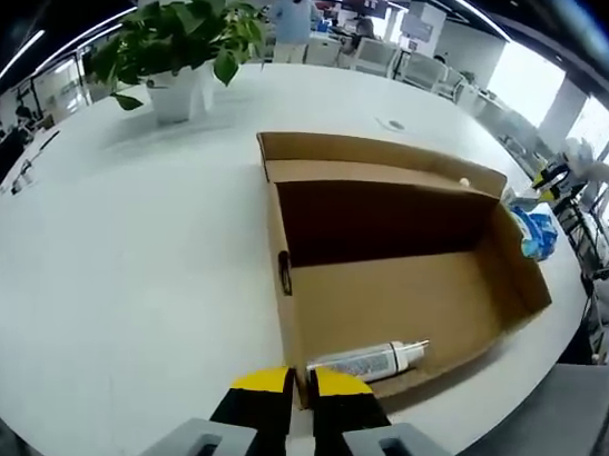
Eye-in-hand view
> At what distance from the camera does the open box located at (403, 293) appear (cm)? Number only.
22.6
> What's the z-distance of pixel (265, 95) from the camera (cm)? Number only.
52.4
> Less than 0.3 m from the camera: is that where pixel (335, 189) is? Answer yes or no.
Yes.
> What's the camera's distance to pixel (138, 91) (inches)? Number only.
23.3
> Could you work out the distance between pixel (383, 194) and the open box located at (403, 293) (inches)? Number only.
4.2
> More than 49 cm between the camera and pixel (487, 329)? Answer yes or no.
No.
